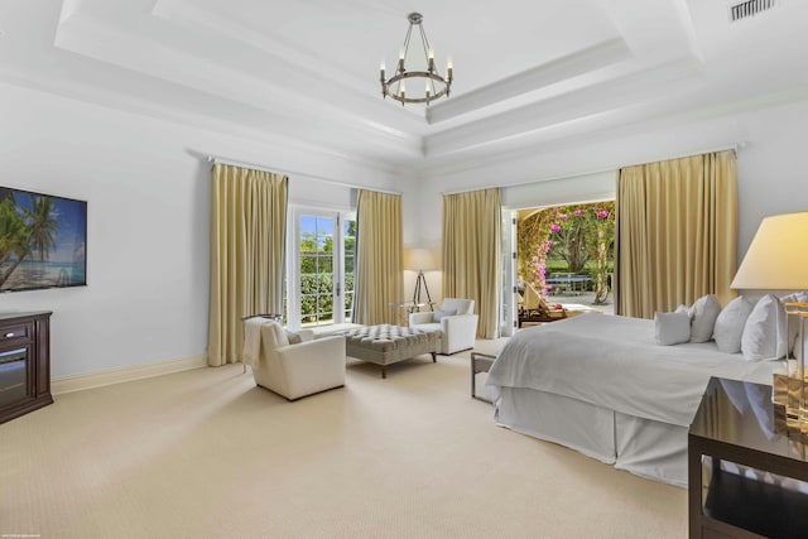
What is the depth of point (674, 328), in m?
2.658
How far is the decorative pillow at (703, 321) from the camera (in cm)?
272.1
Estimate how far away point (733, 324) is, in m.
2.463
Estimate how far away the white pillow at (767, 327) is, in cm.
221.9
